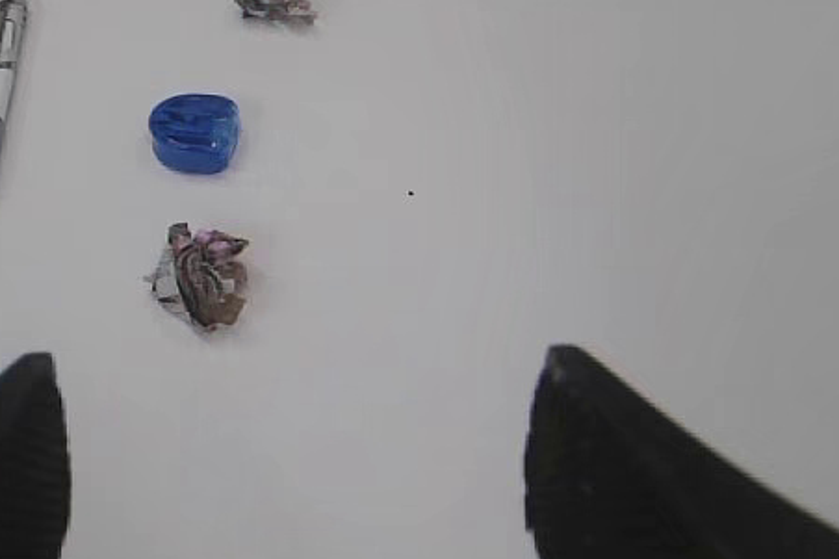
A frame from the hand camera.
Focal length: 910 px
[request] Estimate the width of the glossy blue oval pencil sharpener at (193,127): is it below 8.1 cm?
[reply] Yes.
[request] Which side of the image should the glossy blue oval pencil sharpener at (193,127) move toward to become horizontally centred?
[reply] Right.
